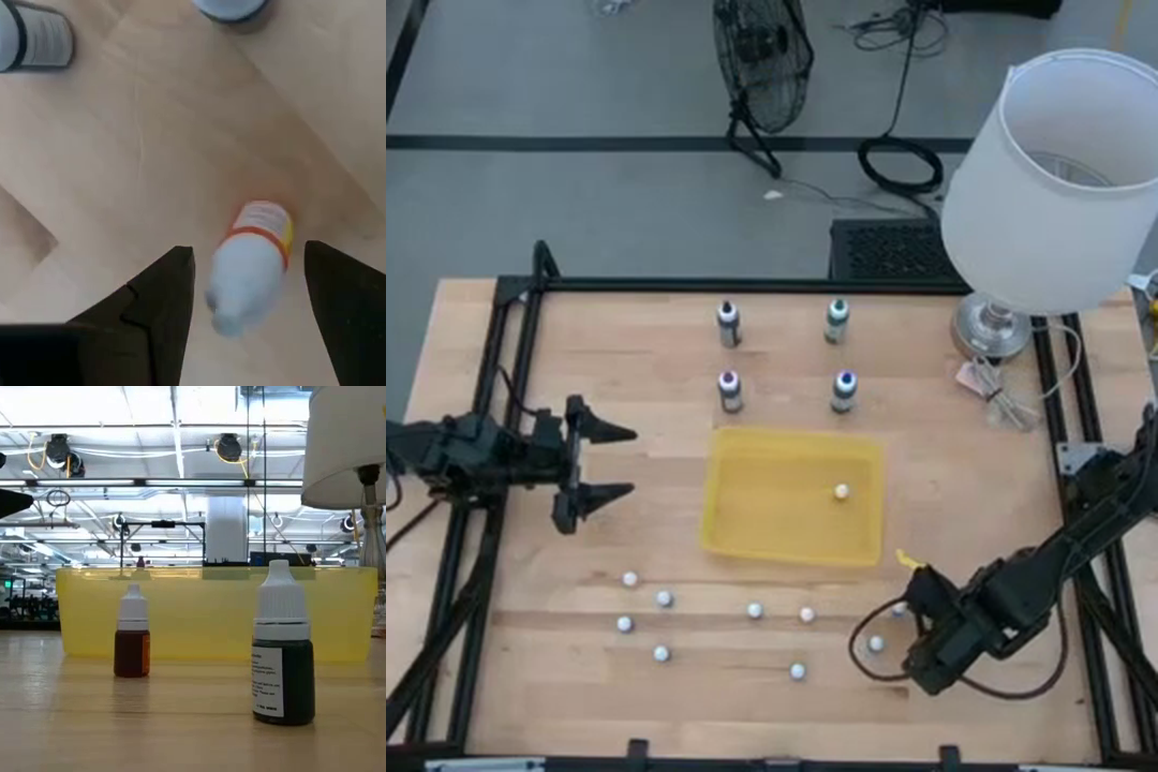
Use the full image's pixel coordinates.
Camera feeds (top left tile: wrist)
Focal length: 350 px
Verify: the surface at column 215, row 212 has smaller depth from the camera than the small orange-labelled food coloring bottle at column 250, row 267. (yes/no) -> no
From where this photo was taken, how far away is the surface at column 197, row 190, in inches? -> 4.3 in
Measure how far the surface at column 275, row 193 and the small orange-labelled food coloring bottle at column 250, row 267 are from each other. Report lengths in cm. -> 3.1 cm
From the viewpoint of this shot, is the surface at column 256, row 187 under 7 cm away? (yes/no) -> no
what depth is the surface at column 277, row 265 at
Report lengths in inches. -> 3.4 in
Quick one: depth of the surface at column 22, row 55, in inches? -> 3.4 in
